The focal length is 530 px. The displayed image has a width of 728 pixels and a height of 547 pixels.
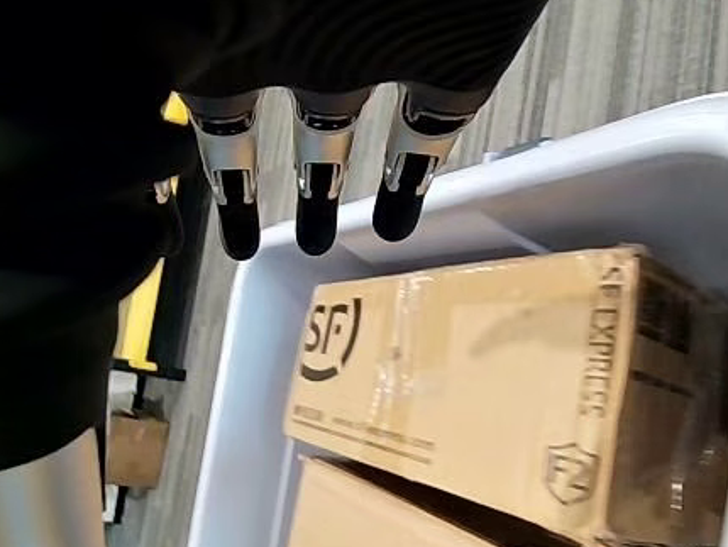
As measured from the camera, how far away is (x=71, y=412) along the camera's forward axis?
6.2cm

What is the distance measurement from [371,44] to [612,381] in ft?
0.62

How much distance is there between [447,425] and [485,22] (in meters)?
0.23

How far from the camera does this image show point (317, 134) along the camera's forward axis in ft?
0.50

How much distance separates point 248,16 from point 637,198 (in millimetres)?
230

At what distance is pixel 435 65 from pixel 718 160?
16.2 cm

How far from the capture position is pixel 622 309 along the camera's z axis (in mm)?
234

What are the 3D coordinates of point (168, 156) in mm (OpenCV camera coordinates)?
(-22, -13, 60)

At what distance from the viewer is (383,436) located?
31.1 centimetres

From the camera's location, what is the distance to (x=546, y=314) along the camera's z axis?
25.9 cm

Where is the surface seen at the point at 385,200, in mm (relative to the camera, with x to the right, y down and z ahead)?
(6, -22, 174)

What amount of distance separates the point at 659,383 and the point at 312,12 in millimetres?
224

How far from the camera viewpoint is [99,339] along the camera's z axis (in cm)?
6.2

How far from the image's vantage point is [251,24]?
0.07m

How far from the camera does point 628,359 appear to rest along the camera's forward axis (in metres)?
0.23

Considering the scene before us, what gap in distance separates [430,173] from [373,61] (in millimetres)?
73

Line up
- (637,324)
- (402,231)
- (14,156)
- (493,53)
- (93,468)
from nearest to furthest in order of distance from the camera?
(14,156), (93,468), (493,53), (402,231), (637,324)

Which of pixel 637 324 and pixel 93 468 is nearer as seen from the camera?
pixel 93 468

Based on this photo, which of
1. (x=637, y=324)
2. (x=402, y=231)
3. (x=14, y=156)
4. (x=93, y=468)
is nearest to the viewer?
(x=14, y=156)

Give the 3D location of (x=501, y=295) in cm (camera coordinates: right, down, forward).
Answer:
(6.7, 1.2, 27.7)

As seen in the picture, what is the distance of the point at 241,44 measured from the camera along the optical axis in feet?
0.22

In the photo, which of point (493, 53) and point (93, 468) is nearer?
point (93, 468)

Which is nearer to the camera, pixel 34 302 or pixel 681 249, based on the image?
pixel 34 302
